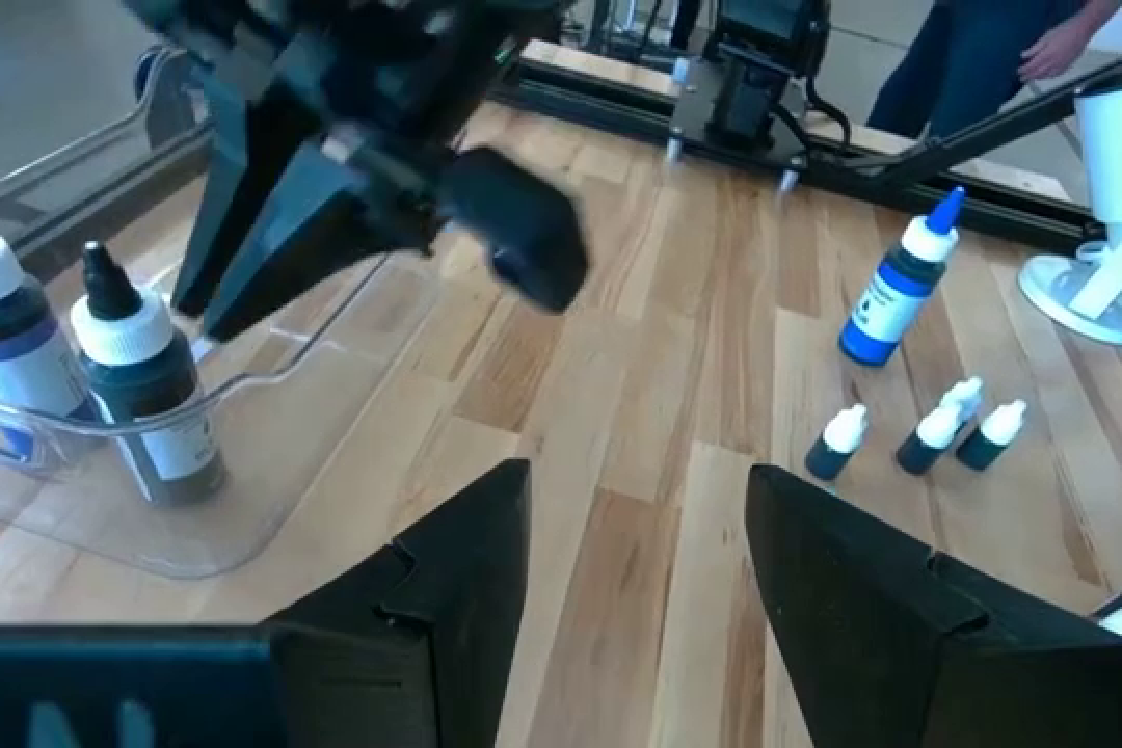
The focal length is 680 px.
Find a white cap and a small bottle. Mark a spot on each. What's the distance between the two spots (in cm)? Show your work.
White cap: at (846, 426), depth ≈ 34.2 cm
Small bottle: at (990, 439), depth ≈ 37.6 cm
Difference in the image plane ≈ 9.5 cm
Depth difference = 37.6 − 34.2 = 3.4 cm
Straight-line distance = √(difference in the image plane² + depth difference²) = √(9.5² + 3.4²) = 10.1 cm
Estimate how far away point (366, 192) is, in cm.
20.5
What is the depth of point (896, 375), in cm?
44.3
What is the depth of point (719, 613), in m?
0.296
